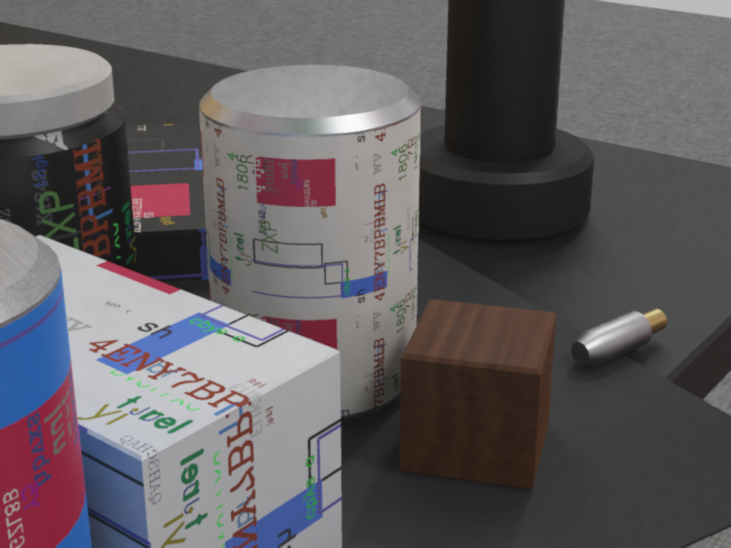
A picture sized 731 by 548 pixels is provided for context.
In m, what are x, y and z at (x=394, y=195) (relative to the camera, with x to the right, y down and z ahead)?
(0.009, -0.026, 0.402)

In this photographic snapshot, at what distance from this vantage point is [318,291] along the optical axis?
1.320 ft

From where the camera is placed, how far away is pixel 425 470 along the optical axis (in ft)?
1.299

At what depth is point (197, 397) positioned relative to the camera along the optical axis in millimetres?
307

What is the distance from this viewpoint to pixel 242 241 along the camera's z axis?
0.402 metres

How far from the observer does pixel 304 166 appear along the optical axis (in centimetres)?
38.4

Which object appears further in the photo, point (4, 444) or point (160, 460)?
point (160, 460)

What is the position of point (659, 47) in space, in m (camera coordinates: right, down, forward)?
(1.029, -0.794, 4.323)

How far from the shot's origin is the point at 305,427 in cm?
32.8

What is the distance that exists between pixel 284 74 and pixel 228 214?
59 millimetres

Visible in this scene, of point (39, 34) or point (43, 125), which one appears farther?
point (39, 34)

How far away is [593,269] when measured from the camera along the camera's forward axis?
55.1 centimetres

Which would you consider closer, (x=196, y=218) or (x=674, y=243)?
(x=196, y=218)

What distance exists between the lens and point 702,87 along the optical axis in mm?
3841

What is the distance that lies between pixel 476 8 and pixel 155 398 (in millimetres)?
308

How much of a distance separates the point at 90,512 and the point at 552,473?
16.0 cm

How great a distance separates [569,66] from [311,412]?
3.884m

